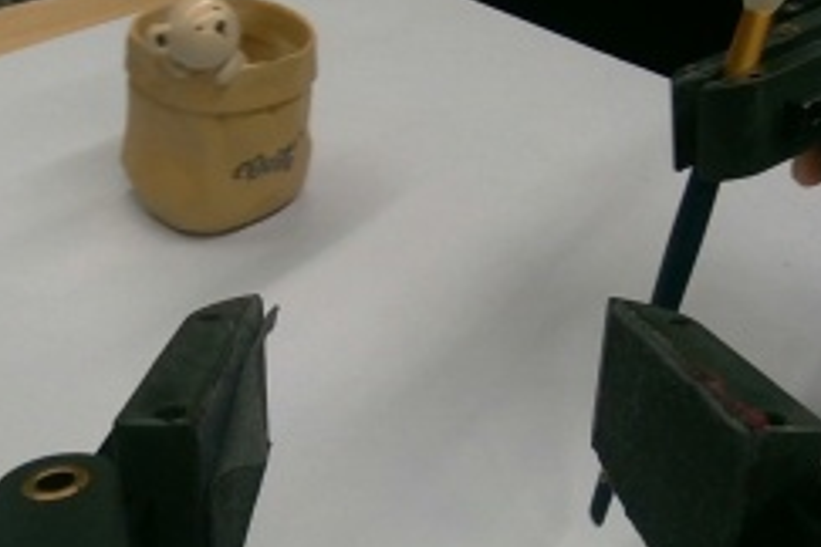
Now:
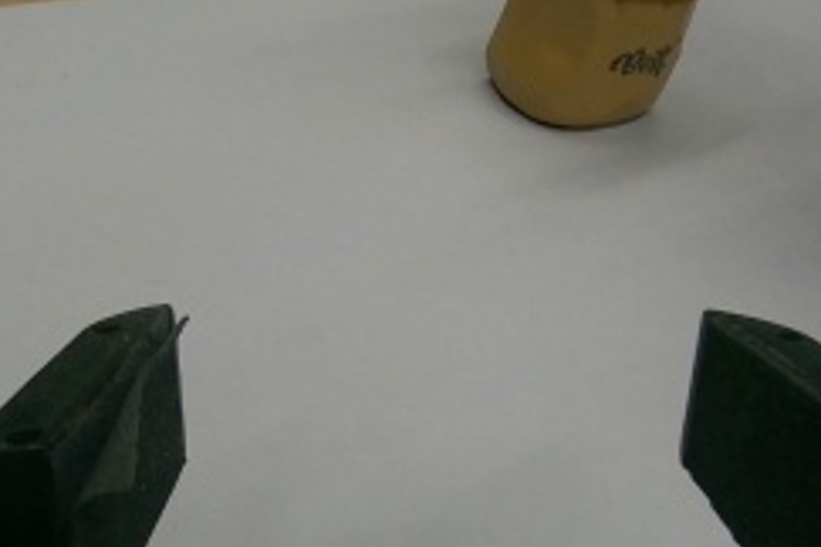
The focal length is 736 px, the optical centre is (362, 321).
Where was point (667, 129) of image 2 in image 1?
[317, 211]
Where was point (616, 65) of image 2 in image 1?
[239, 174]
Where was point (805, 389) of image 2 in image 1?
on the gripper
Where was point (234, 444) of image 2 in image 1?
out of view
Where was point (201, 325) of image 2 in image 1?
out of view
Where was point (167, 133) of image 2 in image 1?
out of view
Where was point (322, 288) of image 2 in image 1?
out of view
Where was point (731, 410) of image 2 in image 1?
on the gripper
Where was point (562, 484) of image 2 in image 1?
out of view
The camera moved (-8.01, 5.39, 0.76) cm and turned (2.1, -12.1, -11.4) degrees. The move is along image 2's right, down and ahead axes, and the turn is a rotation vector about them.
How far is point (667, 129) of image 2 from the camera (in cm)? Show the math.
Same point in image 1: (317, 211)
Lens distortion: small
With the camera's turn undone = (317, 211) rotated by (-2.1, 12.1, 11.4) degrees = (492, 246)
Disparity in x = 492 - 667 = -175 px
Pixels from centre = 492 - 362 = 130 px
Depth = (focal length · move right - pixels from centre · move ahead) / disparity = (736 · (-8.01) - 130 · 0.76) / (-175) = (-5895.36 - 98.8) / (-175) = -5994.16 / (-175) = 34.3 cm
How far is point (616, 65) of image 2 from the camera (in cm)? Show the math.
Same point in image 1: (239, 174)
Lens distortion: small
With the camera's turn undone = (239, 174) rotated by (-2.1, 12.1, 11.4) degrees = (423, 197)
Disparity in x = 423 - 616 = -193 px
Pixels from centre = 423 - 362 = 61 px
Depth = (focal length · move right - pixels from centre · move ahead) / disparity = (736 · (-8.01) - 61 · 0.76) / (-193) = (-5895.36 - 46.36) / (-193) = -5941.72 / (-193) = 30.8 cm
